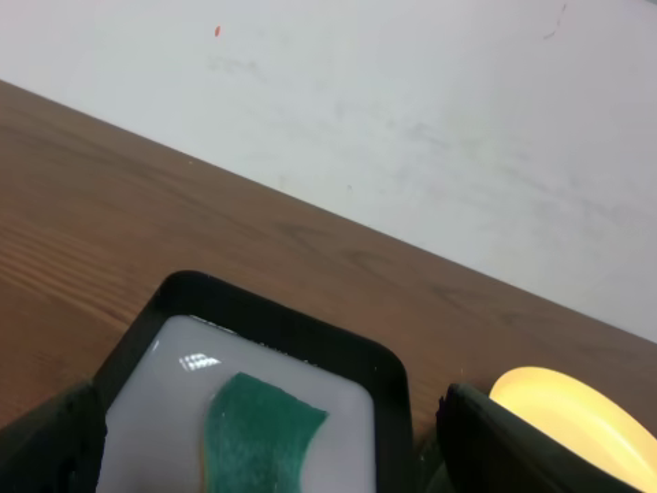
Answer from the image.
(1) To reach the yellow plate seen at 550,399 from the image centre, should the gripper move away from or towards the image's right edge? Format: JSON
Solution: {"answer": "towards"}
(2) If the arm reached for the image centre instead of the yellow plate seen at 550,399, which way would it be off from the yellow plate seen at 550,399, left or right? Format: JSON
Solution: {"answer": "left"}
